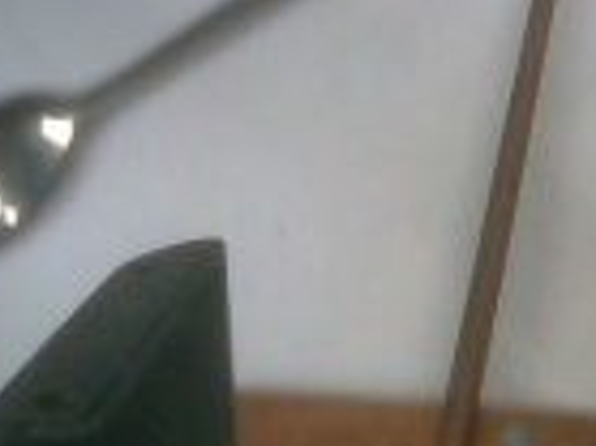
**Could you check if the brown chopstick at (490, 255) is closer to the camera than 10 inches?**
yes

**When you look at this photo, can you tell me which of the two, the knife at (490, 443) or the surface at (139, 79), is positioned farther away from the camera that took it?**
the surface at (139, 79)

**Could you estimate how far the surface at (559, 62) is from the camera?**
8.0 inches

**what depth is the surface at (508, 426) at**
6.5 inches

**Please compute the straight-line distance between the brown chopstick at (490, 255) and the knife at (490, 443).**
1.7 inches

**What's the length of the vector from the surface at (332, 6) to the surface at (147, 225)?**
2.7 inches

